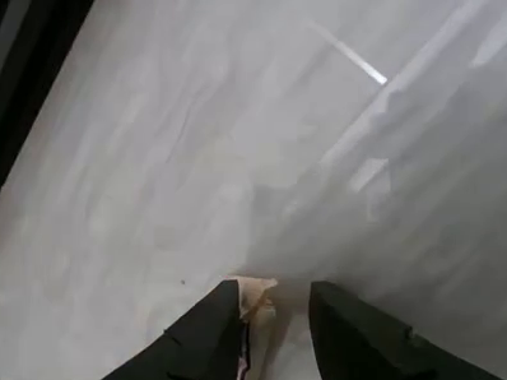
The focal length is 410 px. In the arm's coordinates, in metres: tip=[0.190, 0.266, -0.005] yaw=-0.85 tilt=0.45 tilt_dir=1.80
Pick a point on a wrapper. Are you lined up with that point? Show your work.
Wrapper: pixel (259, 287)
Where the gripper would land: (277, 305)
Gap right in the picture ~ -0.004 m
Gap up in the picture ~ 0.005 m
Picture right, in the arm's axes = (cos(yaw), sin(yaw)) = (cos(-0.85), sin(-0.85)) = (0.660, -0.751)
Picture up, in the arm's axes = (-sin(yaw), cos(yaw)) = (0.751, 0.660)
Move = gap right * picture right + gap up * picture up = -0.004 * (0.660, -0.751) + 0.005 * (0.751, 0.660) = (0.001, 0.006) m
New position = tip + move = (0.190, 0.266) + (0.001, 0.006) = (0.191, 0.272) m
Length of the move = sqrt(0.001**2 + 0.006**2) = 0.006 m
Lined up (within 0.02 m)? 0.006 < 0.02, so yes
